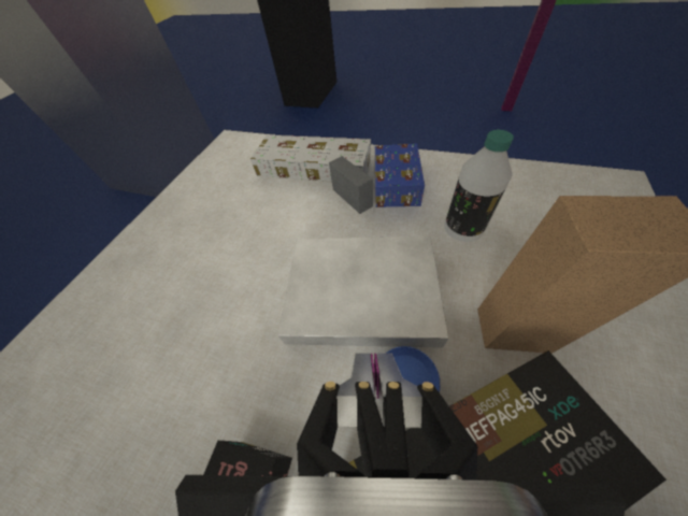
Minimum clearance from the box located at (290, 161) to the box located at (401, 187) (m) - 0.014 metres
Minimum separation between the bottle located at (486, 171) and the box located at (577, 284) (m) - 0.125 metres
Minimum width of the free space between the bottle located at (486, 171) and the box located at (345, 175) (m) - 0.137 metres
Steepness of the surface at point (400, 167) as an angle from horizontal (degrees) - 0 degrees
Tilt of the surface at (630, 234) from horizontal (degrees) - 0 degrees
